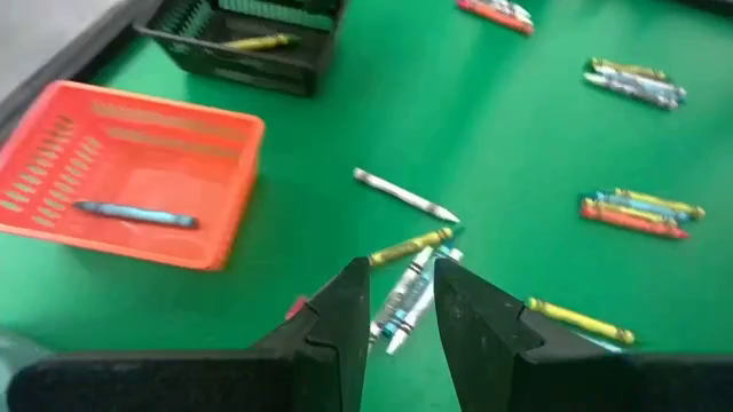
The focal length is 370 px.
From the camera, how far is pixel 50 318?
250mm

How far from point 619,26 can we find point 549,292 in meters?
0.347

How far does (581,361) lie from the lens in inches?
1.74

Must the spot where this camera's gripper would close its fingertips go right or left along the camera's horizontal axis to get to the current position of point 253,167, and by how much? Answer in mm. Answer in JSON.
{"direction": "left", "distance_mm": 96}

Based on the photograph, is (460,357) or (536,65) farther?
(536,65)

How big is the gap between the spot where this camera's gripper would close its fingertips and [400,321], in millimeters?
162

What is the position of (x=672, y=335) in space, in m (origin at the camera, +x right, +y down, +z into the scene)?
(0.229, 0.096, 0.278)

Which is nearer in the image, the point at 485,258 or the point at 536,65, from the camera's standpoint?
the point at 485,258

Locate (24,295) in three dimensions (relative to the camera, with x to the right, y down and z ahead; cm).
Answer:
(-23.9, 6.0, 25.4)

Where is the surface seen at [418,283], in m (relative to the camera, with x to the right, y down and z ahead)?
(0.036, 0.054, 0.273)

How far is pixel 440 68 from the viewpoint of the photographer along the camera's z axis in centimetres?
37.7

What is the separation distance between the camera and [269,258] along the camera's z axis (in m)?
0.280

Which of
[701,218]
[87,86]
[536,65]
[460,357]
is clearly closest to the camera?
[460,357]

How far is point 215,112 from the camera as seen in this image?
26.1cm

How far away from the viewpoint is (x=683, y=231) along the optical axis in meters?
0.313

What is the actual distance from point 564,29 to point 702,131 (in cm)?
17.7

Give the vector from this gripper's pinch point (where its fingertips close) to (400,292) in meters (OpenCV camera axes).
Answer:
(0.012, 0.041, 0.159)

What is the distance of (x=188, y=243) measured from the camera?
276 millimetres

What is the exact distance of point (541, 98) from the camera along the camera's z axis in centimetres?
37.0

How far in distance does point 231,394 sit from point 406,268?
25.3 cm

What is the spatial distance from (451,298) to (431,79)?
1.057 feet

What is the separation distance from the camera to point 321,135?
1.086ft

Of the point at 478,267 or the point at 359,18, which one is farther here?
the point at 359,18

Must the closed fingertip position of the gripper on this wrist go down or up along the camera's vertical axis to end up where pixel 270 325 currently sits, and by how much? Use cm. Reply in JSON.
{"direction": "down", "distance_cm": 6.2}

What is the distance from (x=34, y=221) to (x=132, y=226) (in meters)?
0.058

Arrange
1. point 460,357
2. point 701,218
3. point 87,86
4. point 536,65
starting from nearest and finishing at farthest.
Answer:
point 460,357 < point 87,86 < point 701,218 < point 536,65

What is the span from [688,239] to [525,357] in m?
0.359
